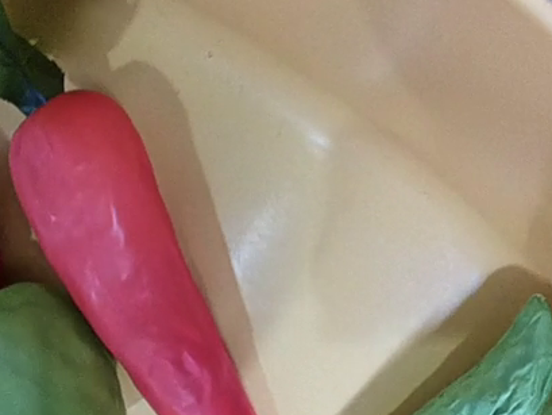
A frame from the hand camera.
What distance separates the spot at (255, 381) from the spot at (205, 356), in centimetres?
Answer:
Somewhere around 3.6 cm.
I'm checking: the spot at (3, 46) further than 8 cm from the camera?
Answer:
Yep
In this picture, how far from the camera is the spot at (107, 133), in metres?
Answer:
0.119 m from the camera.
